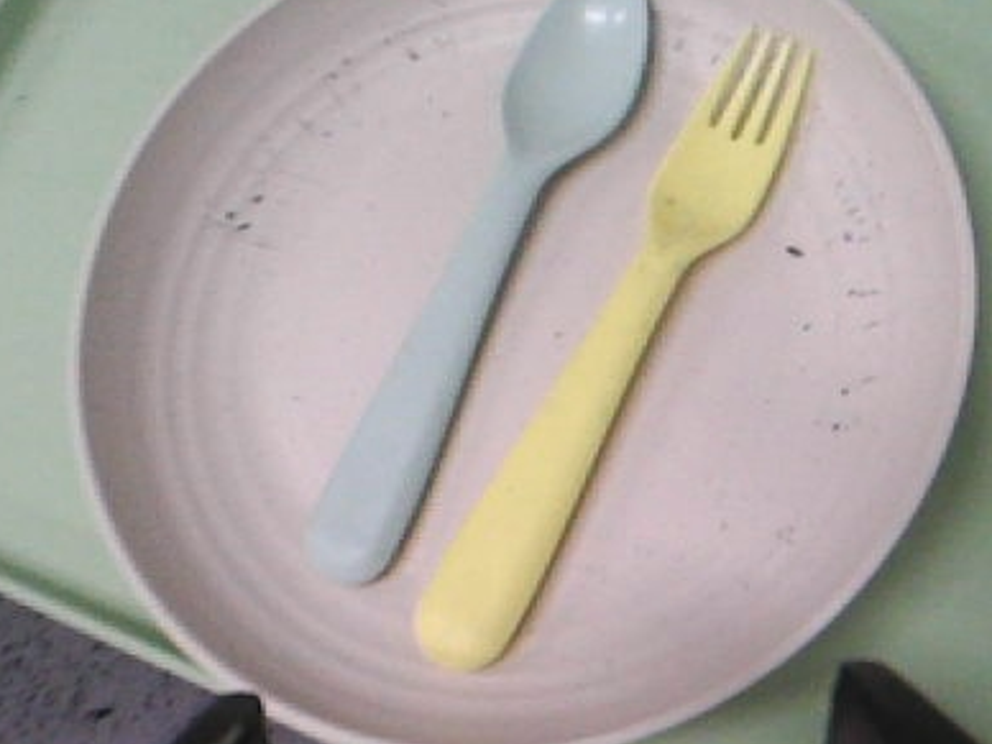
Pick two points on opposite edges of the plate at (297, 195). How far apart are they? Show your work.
Actual size ≈ 19.4 cm
Edge pixels: (80, 334), (970, 334)
Size in the image = 970 − 80 = 890 px
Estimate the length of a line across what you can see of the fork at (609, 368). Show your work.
Actual size ≈ 16.5 cm
Edge pixels: (445, 663), (792, 40)
Size in the image = √((792 − 445)² + (663 − 40)²) = 713 px
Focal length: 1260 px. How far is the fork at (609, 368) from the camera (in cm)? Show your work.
Distance = focal length × actual size / size in the image = 1260 × 16.5 / 713 = 29.2 cm
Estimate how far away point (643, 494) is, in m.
0.28
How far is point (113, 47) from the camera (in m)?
0.34
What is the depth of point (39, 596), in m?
0.29
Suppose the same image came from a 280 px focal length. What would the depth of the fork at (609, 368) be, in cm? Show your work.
Distance = focal length × actual size / size in the image = 280 × 16.5 / 713 = 6.5 cm
